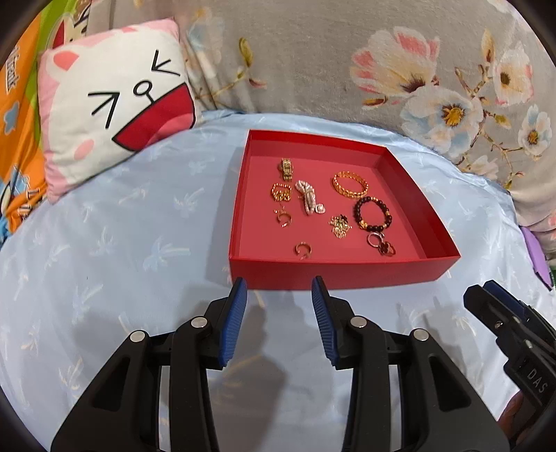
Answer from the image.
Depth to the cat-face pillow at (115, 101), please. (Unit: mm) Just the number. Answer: 231
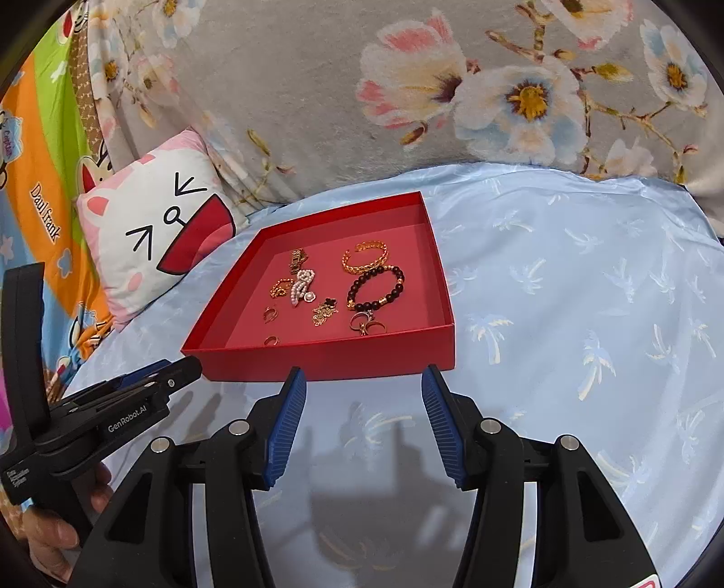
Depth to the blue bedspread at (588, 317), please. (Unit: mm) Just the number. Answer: 183
